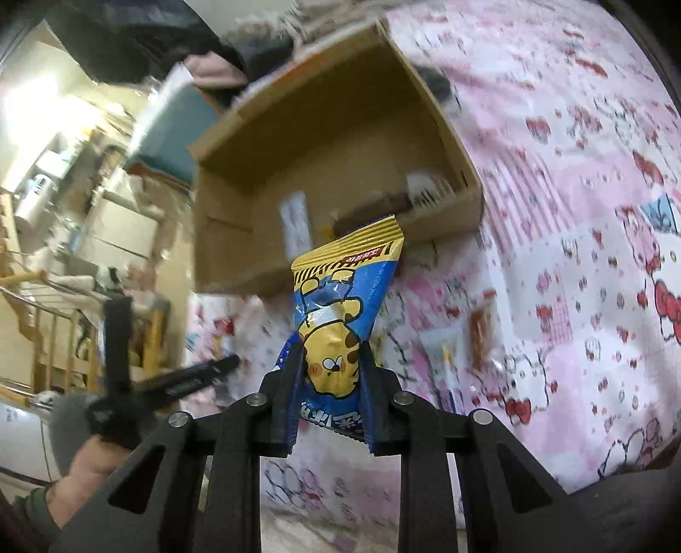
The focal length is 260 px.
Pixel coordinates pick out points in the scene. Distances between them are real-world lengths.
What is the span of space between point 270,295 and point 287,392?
0.252 metres

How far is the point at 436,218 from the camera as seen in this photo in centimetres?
15.7

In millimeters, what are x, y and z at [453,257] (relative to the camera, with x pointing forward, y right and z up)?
(213, 109, 22)

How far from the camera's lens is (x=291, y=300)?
11.91 inches

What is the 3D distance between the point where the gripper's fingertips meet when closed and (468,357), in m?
0.119

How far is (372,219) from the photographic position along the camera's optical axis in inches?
9.84

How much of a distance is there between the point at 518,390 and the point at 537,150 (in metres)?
0.217

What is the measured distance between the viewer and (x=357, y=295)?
110mm

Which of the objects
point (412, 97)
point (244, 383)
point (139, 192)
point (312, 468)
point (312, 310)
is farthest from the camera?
point (139, 192)

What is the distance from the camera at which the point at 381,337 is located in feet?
0.750

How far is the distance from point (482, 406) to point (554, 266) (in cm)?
12.3

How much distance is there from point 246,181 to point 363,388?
1.155 ft

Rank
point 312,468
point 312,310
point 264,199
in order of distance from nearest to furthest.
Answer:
point 312,310, point 312,468, point 264,199

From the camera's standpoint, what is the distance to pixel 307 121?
0.264m

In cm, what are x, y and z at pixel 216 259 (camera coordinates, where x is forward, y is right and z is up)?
(29.4, -13.6, 2.9)

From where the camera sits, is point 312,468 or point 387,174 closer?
point 312,468

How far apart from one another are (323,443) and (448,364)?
0.136 meters

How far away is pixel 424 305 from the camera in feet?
0.709

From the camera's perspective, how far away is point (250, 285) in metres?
0.255

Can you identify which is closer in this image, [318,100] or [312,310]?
[312,310]

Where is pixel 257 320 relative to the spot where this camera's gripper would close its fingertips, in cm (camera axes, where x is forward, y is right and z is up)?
(19.6, -9.3, -1.1)

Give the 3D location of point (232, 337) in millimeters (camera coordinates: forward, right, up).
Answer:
(342, -135, -75)

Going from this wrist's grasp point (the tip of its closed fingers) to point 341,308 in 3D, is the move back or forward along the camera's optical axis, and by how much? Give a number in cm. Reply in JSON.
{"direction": "back", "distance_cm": 1.9}

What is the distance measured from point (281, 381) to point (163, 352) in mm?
1710

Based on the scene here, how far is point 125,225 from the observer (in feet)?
6.595

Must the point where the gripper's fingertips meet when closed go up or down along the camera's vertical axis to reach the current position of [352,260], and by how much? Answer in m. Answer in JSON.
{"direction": "up", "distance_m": 0.047}

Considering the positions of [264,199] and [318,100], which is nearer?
[318,100]
